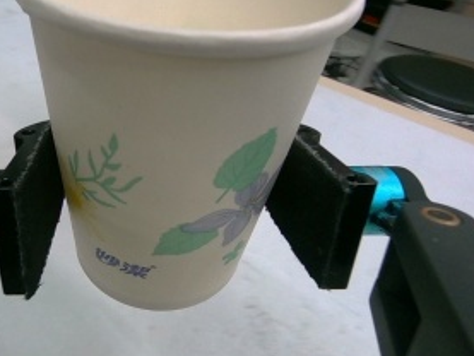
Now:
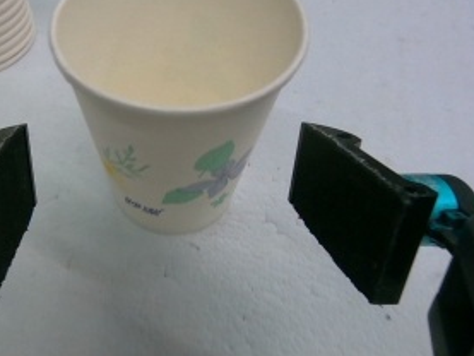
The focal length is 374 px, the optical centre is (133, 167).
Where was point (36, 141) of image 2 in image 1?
hidden
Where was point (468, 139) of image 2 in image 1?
out of view
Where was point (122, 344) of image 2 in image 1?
out of view
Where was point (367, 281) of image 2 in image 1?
on the gripper
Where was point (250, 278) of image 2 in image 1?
out of view
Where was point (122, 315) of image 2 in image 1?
out of view
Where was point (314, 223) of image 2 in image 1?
on the gripper
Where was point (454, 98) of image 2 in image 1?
out of view
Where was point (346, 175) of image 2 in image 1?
on the gripper
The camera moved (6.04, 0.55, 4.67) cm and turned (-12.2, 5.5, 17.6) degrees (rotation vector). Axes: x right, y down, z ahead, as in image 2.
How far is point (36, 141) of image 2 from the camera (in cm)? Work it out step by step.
Same point in image 1: hidden, so can't triangulate
Depth by eye ≈ 18.6 cm
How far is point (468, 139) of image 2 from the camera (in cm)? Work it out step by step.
Same point in image 1: out of view, so can't triangulate
Depth by eye ≈ 17.1 cm
